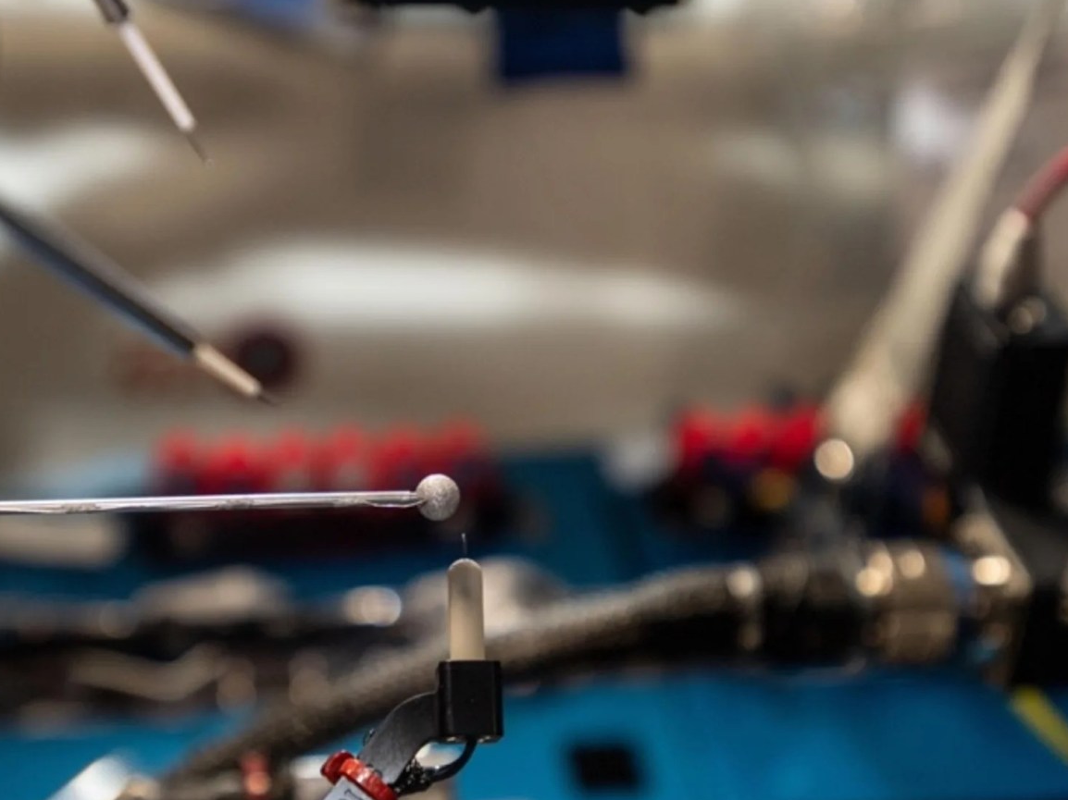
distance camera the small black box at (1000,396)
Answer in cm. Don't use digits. Twenty-three centimetres
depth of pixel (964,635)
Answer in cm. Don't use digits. Twenty-two centimetres
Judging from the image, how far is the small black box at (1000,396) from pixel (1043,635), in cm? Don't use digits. Four centimetres
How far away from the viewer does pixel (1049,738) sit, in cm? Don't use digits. Twenty-eight centimetres
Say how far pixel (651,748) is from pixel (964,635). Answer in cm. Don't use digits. Eight centimetres
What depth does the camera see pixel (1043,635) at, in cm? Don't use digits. Twenty-two centimetres
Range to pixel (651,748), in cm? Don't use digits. Twenty-nine centimetres
